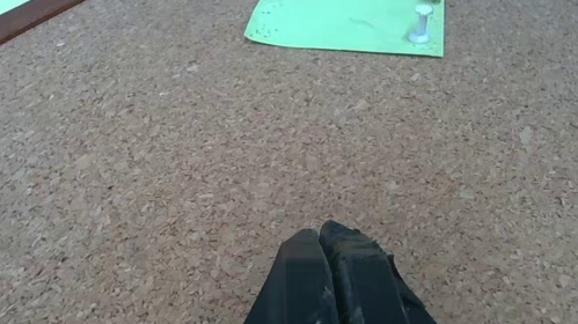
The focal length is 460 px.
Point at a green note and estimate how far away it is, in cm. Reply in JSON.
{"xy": [312, 15], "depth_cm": 18.4}
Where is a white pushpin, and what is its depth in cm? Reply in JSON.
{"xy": [419, 36], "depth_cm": 17.1}
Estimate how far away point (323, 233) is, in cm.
9.9
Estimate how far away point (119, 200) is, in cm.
12.3
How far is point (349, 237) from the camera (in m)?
0.093
